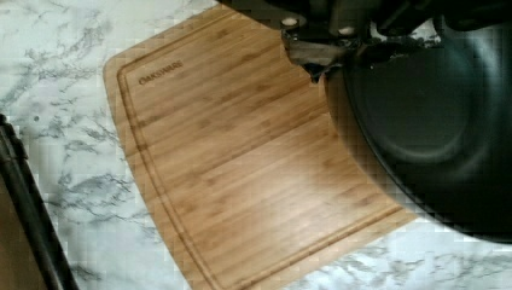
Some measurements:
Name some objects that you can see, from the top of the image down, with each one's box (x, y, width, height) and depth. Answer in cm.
wooden cutting board: [105, 6, 308, 284], 38.7 cm
black bar: [0, 115, 78, 175], 31.9 cm
wooden cutting board: [0, 176, 47, 114], 35.5 cm

